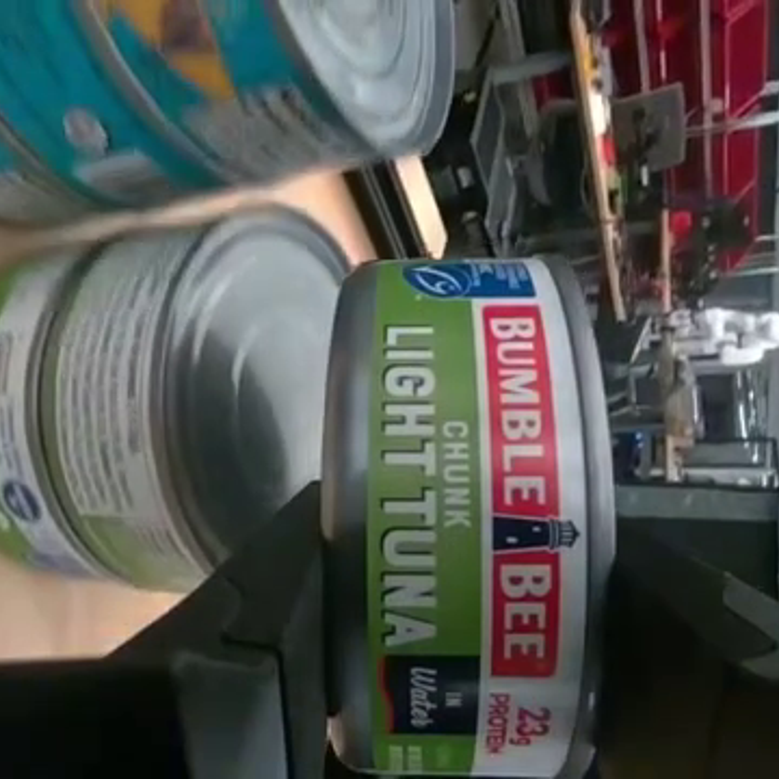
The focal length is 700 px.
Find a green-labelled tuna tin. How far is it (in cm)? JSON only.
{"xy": [474, 520], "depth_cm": 7.9}
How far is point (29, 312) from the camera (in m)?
0.137
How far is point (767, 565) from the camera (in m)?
1.222
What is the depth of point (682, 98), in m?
3.176
